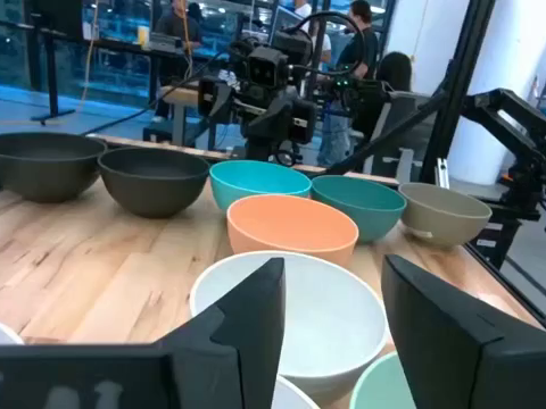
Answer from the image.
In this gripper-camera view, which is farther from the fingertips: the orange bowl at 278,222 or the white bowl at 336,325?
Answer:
The orange bowl
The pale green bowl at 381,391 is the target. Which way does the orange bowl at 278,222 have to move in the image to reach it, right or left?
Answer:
Right
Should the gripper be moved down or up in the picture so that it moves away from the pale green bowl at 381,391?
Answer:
Up
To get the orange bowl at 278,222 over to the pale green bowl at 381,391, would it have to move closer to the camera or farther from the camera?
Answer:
Closer
